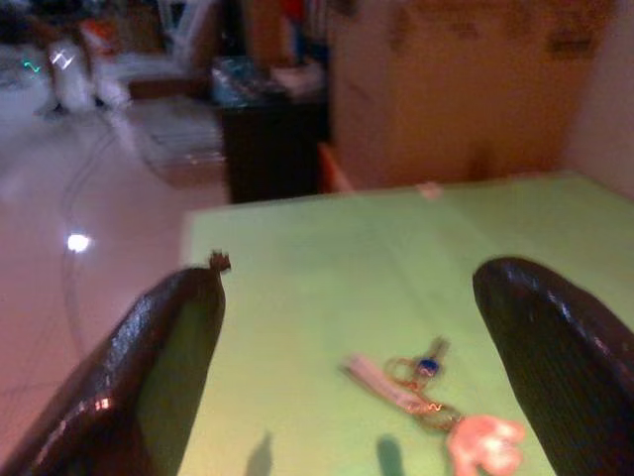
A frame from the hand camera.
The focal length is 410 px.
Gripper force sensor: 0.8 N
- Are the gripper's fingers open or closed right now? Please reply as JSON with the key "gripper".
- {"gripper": "open"}
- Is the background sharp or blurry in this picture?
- Blurry
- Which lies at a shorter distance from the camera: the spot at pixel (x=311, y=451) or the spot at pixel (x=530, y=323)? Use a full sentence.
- When the spot at pixel (x=311, y=451) and the spot at pixel (x=530, y=323) are compared by distance to the camera, the closer is the spot at pixel (x=530, y=323).
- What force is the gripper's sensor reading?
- The gripper's force sensor reads 0.8 N.
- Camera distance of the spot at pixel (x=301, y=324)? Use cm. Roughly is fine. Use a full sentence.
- The camera is separated from the spot at pixel (x=301, y=324) by 37 cm.
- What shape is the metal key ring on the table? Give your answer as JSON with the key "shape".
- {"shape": "round"}
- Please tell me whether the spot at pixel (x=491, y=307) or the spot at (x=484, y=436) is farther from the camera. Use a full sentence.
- Depth comparison of the spot at pixel (x=491, y=307) and the spot at (x=484, y=436): the farther is the spot at (x=484, y=436).
